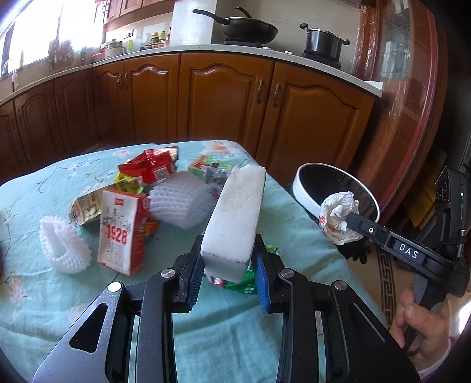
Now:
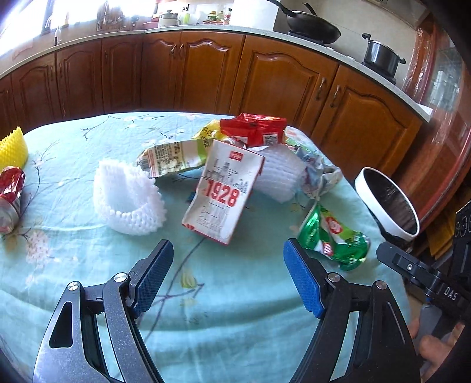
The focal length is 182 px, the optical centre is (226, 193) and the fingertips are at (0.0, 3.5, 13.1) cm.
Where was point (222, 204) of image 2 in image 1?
[119, 243]
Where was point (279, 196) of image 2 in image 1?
[180, 224]
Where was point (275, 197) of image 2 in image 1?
[178, 225]
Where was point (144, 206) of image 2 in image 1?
[67, 252]
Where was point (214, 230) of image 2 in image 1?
[118, 265]
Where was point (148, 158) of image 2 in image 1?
[75, 209]
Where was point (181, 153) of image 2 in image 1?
[97, 200]
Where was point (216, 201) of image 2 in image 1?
[115, 241]
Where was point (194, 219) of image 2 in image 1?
[104, 257]
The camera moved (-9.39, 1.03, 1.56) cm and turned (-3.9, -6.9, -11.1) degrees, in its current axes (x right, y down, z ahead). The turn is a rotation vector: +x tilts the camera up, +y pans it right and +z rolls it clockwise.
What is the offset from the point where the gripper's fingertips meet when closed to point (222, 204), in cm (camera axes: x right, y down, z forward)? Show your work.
Match in image 1: (119, 243)
Lens distortion: too large to triangulate
Depth: about 15.8 cm
Right of the camera = (x - centre x) * depth / focal length = (222 - 226) * 15.8 / 182 = -0.3 cm
Down from the camera = (y - centre y) * depth / focal length = (204 - 193) * 15.8 / 182 = 1.0 cm
From the fingertips = (right, down, depth) - fingertips = (-0.3, 1.0, 15.8) - (0.0, 3.5, 13.1) = (-0.3, -2.5, 2.7) cm
Between the fingers? no
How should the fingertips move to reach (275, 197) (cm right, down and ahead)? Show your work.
Match in image 1: (178, 225)
Lens distortion: small
Corrected for the turn = (178, 225) rotated by (3.9, 6.9, 11.1) degrees = (197, 204)
Parallax in x = 197 - 275 = -78 px
Pixels from centre = 197 - 226 = -29 px
Depth = (focal length * move right - pixels from centre * move ahead) / parallax = (182 * (-9.39) - (-29) * 1.56) / (-78) = (-1708.98 - (-45.24)) / (-78) = -1663.74 / (-78) = 21.3 cm
Right of the camera = (x - centre x) * depth / focal length = (275 - 226) * 21.3 / 182 = 5.7 cm
Down from the camera = (y - centre y) * depth / focal length = (197 - 193) * 21.3 / 182 = 0.5 cm
From the fingertips = (right, down, depth) - fingertips = (5.7, 0.5, 21.3) - (0.0, 3.5, 13.1) = (5.7, -3.0, 8.2) cm
Between the fingers? no
